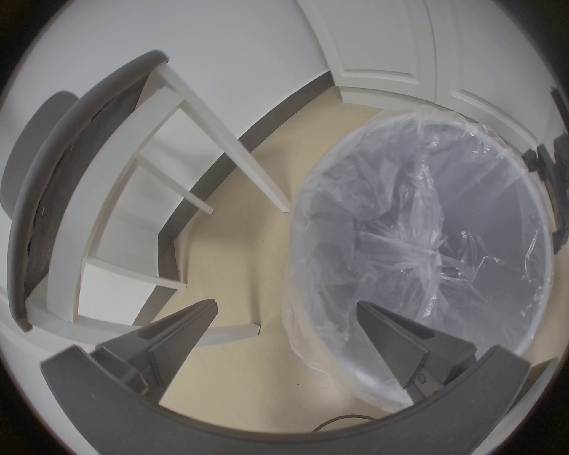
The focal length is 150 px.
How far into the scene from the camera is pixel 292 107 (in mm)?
645

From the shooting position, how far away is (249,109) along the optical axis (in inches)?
21.81

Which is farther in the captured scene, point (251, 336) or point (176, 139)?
point (176, 139)

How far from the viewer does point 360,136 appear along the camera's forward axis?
4.95 inches

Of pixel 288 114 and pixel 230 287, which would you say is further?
pixel 288 114

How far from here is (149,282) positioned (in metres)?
0.391

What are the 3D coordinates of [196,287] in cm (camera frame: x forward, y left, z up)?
(48.8, 31.6, -21.6)

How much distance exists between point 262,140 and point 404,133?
0.690m

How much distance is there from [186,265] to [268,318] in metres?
0.444

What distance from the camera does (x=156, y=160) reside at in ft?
1.526

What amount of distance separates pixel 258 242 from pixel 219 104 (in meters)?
0.571

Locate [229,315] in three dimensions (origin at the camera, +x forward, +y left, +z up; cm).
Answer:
(38.4, 15.4, -24.8)

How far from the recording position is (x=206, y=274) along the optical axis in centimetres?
49.2

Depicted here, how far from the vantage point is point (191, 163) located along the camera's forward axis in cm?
56.1

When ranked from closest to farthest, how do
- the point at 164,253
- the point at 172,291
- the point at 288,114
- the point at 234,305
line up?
the point at 234,305 < the point at 172,291 < the point at 164,253 < the point at 288,114

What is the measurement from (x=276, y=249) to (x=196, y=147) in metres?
0.537

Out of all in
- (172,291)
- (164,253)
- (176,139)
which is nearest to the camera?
(176,139)

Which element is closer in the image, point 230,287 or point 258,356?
point 258,356

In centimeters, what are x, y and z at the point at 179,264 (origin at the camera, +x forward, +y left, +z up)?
(59.9, 47.5, -16.4)

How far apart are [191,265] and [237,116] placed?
654 millimetres

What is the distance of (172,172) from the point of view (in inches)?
21.03

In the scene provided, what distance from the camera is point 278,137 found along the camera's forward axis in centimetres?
63.7

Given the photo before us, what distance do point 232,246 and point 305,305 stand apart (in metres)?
0.434
